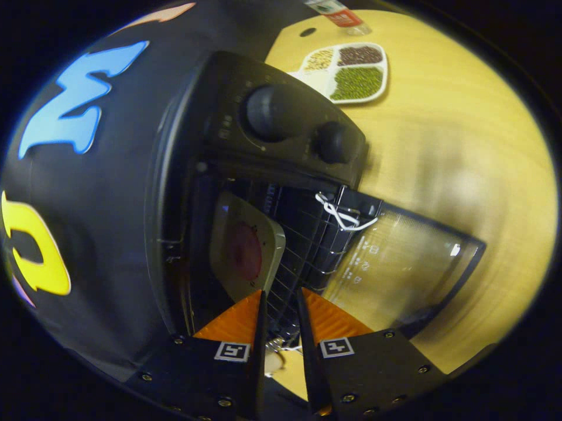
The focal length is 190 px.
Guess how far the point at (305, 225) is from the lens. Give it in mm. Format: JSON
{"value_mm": 186}
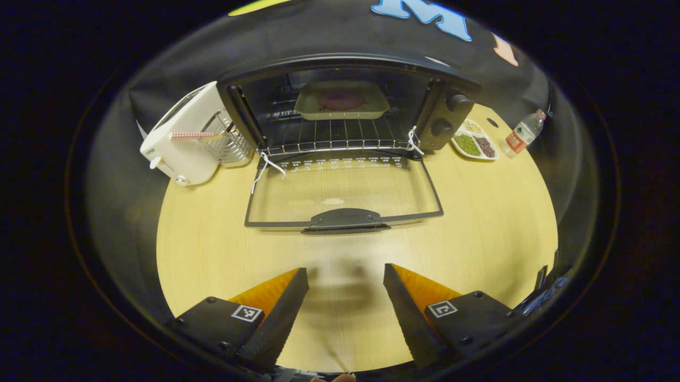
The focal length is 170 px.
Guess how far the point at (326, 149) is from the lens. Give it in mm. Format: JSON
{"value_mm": 254}
